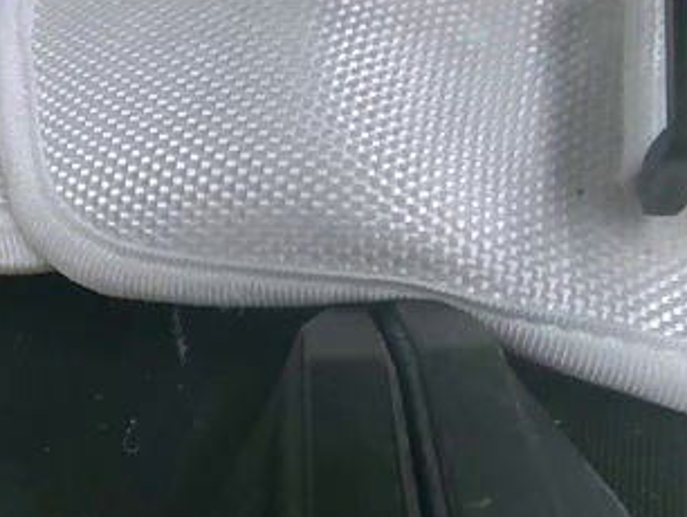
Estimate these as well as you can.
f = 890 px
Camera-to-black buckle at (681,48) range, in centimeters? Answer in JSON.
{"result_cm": 9.8}
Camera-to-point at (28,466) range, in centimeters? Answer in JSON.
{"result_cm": 9.9}
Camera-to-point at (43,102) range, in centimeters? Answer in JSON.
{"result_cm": 11.0}
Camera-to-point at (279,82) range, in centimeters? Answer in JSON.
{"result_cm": 10.4}
